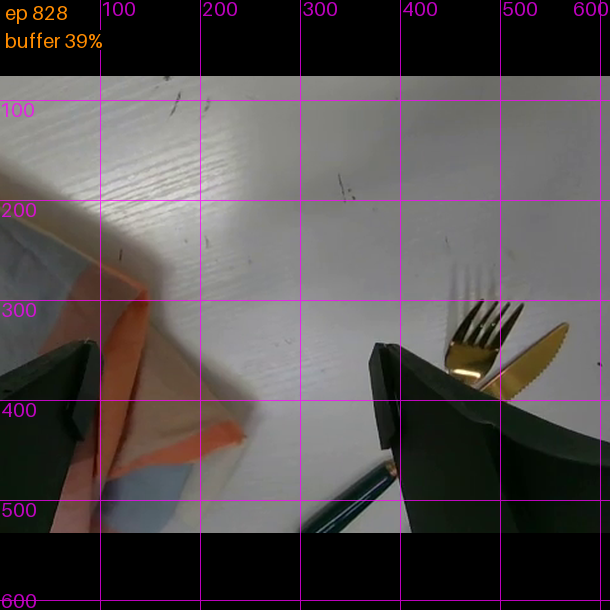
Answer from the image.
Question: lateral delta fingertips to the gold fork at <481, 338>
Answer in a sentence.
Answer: Lining my fingers up with the gold fork at <481, 338> takes a sideways move of 11.9 cm right.

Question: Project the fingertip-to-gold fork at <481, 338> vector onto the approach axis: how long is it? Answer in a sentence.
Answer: In the gripper's forward direction, the gap from the tips to the gold fork at <481, 338> measures 5.9 cm.

